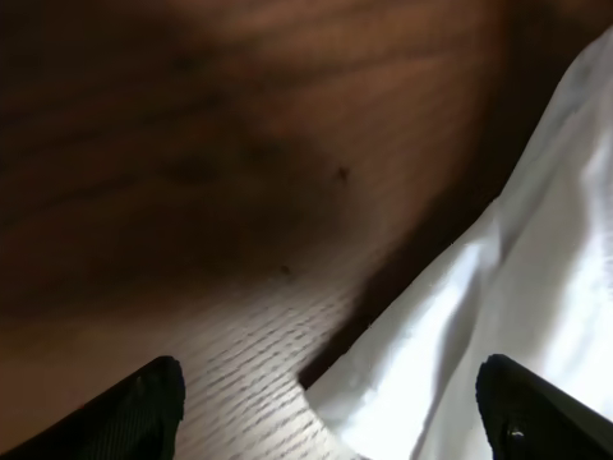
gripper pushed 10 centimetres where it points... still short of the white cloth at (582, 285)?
nope
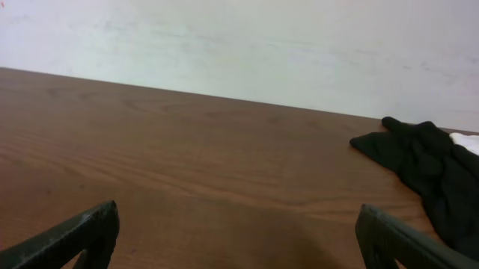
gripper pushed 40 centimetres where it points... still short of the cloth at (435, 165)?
nope
